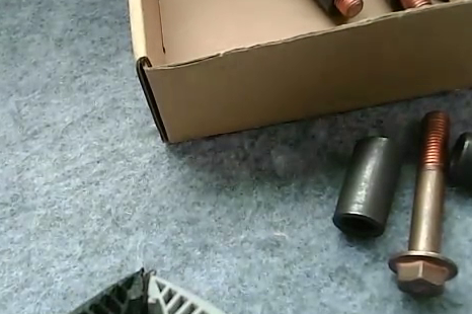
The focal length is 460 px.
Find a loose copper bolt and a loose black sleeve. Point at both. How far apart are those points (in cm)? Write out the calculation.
Loose copper bolt: at (425, 205), depth ≈ 16.3 cm
Loose black sleeve: at (367, 186), depth ≈ 16.3 cm
Offset in the image plane ≈ 2.2 cm
Depth offset = 16.3 - 16.3 = 0.0 cm
Straight-line distance = √(offset in the image plane² + depth offset²) = √(2.2² + 0.0²) = 2.2 cm
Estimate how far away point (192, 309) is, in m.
0.114
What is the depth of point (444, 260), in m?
0.148
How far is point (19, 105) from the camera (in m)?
0.234
